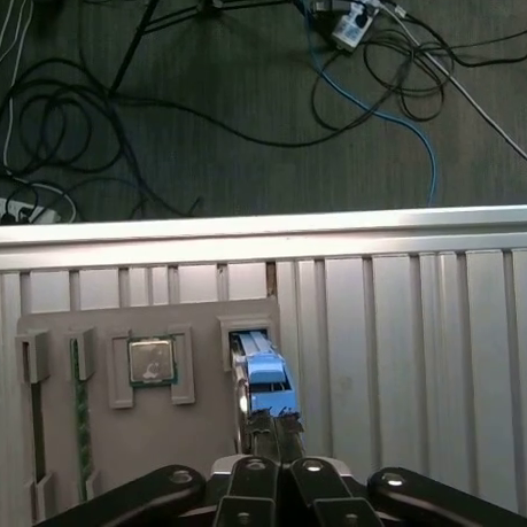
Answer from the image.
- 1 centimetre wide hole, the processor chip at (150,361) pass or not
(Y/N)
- N.
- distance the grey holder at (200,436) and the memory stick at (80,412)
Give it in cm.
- 9.2 centimetres.
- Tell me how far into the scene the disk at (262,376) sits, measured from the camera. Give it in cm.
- 20.4 centimetres.
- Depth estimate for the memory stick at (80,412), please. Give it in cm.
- 33.3 centimetres.
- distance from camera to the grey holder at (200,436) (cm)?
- 35.3 centimetres.
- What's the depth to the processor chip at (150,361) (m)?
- 0.342 metres.
